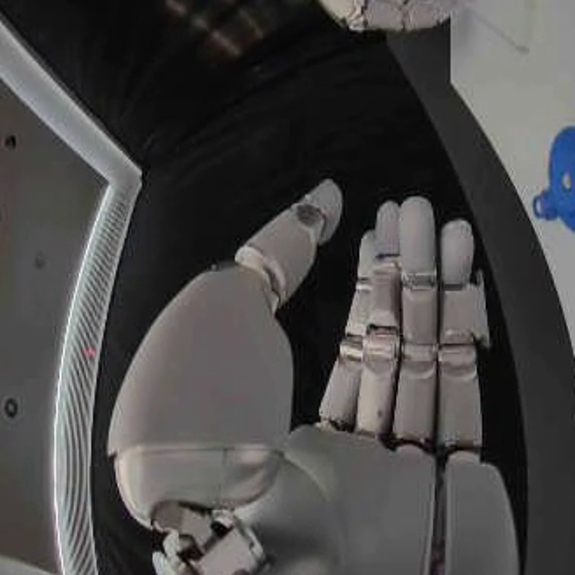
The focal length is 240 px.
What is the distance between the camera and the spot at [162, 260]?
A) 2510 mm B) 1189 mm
B) 1189 mm
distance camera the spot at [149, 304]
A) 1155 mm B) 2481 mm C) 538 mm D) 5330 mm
A) 1155 mm
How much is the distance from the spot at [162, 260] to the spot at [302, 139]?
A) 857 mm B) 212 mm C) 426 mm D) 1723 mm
A) 857 mm
